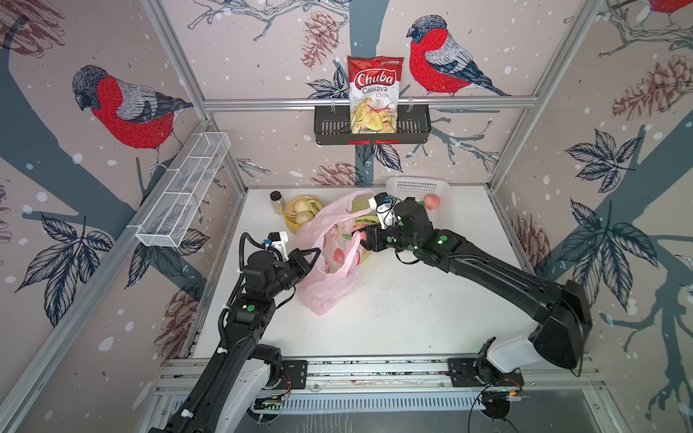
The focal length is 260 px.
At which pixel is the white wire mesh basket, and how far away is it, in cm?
(182, 188), 80.0 cm
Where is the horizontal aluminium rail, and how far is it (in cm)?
(470, 102), 96.7 cm
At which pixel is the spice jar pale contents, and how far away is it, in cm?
(277, 201), 107.2 cm
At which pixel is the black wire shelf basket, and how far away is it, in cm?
(332, 124), 95.8 cm
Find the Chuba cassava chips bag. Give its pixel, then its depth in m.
(374, 105), 0.870 m
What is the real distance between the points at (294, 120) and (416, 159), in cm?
55.4
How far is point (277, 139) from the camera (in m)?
1.100
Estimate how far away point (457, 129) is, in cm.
109.1
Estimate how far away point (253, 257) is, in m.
0.592
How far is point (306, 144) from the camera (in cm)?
111.6
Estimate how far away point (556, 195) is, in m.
0.892
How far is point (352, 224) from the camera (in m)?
0.838
